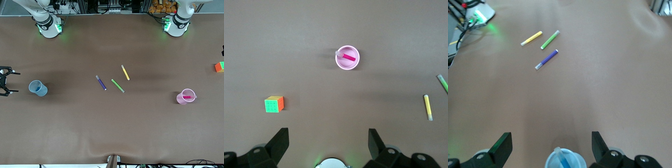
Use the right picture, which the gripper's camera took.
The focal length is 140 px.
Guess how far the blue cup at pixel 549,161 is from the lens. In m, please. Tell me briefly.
The z-distance from the camera to the blue cup at pixel 549,161 is 0.339 metres.
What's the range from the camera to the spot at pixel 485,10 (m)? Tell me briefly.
From the lens, the spot at pixel 485,10 is about 0.965 metres away.
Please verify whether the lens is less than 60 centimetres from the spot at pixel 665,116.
yes
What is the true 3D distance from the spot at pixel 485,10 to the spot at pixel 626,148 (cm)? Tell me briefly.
Between the spot at pixel 485,10 and the spot at pixel 626,148, the distance is 117.3 centimetres.
